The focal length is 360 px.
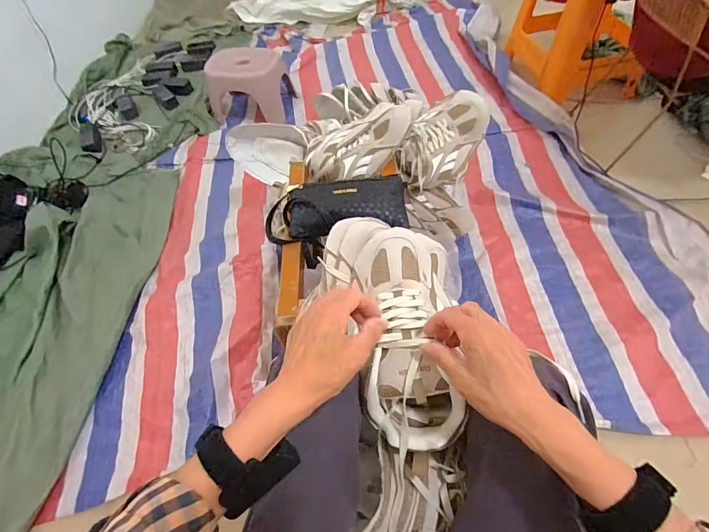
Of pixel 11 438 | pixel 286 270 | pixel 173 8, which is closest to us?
pixel 286 270

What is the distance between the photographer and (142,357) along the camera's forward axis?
87.6cm

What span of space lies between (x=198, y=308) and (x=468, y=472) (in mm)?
766

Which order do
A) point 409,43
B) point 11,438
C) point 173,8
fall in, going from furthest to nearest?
point 173,8
point 409,43
point 11,438

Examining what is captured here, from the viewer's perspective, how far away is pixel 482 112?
771 millimetres

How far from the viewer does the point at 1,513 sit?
2.234ft

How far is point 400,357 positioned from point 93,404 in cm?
79.0

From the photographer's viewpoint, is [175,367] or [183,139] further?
[183,139]

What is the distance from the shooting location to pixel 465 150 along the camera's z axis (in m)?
0.807

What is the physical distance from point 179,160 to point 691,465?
1592mm

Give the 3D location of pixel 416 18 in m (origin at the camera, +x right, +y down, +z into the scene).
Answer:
(0.290, -1.148, 1.680)

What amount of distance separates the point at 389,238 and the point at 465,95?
0.518 meters

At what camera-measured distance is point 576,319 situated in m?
0.853

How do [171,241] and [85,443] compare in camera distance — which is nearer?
[85,443]

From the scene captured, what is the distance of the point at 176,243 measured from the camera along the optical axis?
3.494 ft

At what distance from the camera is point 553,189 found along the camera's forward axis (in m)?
1.113

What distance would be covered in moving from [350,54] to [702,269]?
57.89 inches

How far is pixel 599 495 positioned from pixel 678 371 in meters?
0.764

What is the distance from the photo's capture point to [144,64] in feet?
5.392

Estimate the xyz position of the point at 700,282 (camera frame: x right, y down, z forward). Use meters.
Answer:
(0.841, 0.040, 0.879)

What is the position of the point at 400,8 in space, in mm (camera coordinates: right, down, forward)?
(225, -1250, 1753)

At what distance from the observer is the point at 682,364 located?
0.787 m
